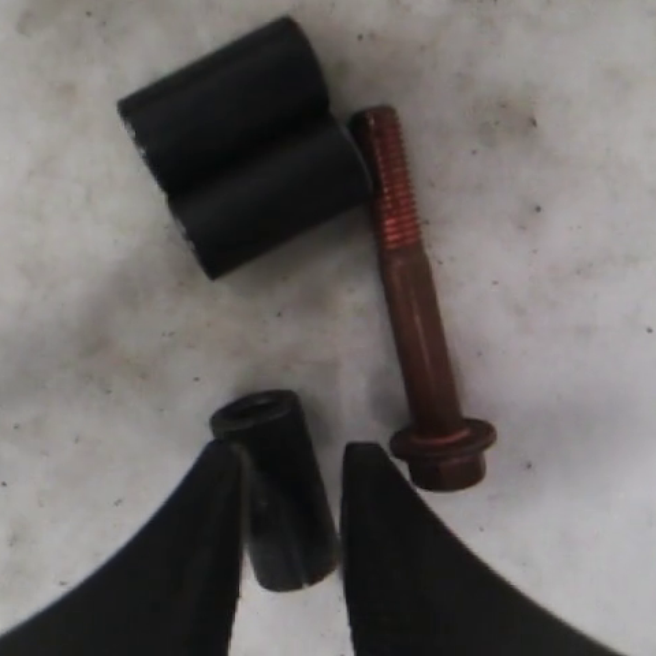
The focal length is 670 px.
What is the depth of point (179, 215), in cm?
11.2
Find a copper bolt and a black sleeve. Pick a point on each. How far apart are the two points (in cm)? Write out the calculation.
Copper bolt: at (417, 315), depth ≈ 12.7 cm
Black sleeve: at (278, 499), depth ≈ 12.0 cm
Difference across the image ≈ 4.2 cm
Depth difference = 12.7 − 12.0 = 0.7 cm
Straight-line distance = √(difference across the image² + depth difference²) = √(4.2² + 0.7²) = 4.3 cm
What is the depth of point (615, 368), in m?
0.14
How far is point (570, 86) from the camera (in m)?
0.13
